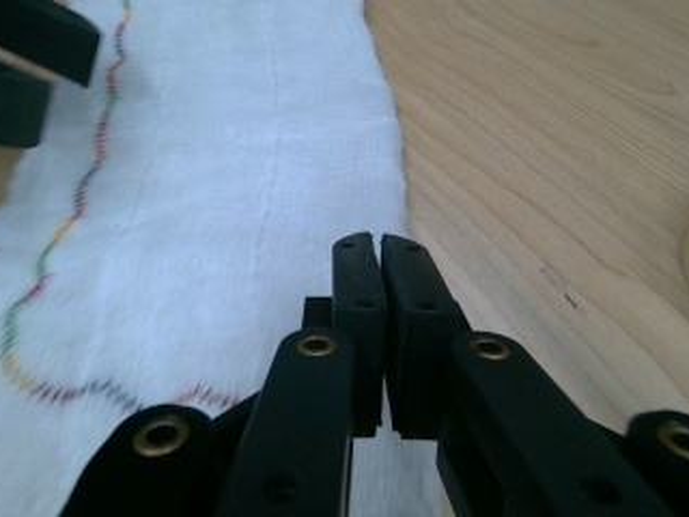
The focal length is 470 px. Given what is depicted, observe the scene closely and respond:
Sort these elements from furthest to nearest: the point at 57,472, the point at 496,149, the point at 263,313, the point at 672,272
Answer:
the point at 496,149 > the point at 672,272 > the point at 263,313 > the point at 57,472

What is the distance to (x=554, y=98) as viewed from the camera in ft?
0.67

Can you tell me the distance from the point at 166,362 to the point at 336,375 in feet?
0.27

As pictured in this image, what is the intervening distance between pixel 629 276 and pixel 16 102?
19.3 centimetres

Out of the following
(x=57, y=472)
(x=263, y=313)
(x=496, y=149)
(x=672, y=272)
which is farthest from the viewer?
(x=496, y=149)

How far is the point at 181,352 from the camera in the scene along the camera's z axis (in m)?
0.13

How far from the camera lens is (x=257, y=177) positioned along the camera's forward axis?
16.9 centimetres

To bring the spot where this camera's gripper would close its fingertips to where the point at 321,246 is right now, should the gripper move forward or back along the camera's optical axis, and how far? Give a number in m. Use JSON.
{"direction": "forward", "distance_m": 0.039}

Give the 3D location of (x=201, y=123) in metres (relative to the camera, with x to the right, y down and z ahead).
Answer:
(-0.058, -0.054, 0.187)

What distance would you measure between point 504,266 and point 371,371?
3.67 inches

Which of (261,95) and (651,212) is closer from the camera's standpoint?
(651,212)

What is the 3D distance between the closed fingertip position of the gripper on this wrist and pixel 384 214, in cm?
5.5

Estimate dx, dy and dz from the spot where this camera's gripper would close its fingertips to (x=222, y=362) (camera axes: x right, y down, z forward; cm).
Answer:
(-3.8, 2.0, 0.5)

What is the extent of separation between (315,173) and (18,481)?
12.6cm

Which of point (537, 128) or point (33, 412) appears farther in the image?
point (537, 128)

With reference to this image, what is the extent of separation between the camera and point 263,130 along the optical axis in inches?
7.25

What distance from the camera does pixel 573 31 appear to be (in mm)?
231

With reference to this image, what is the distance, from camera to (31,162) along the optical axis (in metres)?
0.18

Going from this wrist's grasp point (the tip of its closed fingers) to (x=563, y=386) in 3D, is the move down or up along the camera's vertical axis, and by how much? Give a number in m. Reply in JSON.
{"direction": "down", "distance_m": 0.030}

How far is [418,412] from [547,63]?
198 mm

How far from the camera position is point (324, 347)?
0.238ft

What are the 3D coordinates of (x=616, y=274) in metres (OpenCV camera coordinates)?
(0.088, 0.005, 0.153)

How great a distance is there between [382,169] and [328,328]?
0.10 meters

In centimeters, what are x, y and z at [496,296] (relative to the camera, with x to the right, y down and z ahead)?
(4.8, 1.2, 14.9)

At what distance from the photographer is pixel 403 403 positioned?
0.255ft

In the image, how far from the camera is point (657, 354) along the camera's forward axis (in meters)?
0.14
